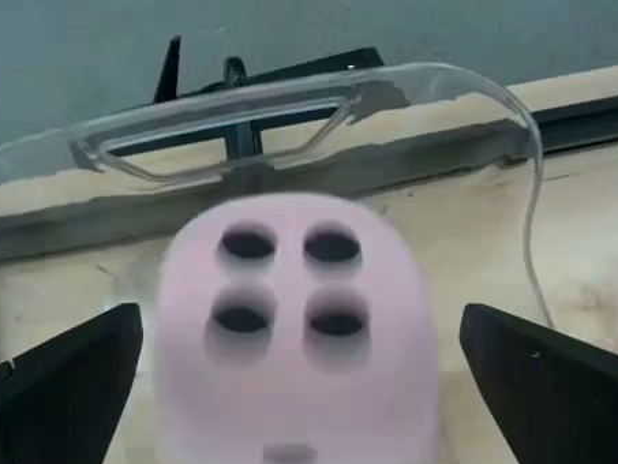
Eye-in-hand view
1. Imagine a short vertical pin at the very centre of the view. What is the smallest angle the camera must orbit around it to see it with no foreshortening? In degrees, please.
74
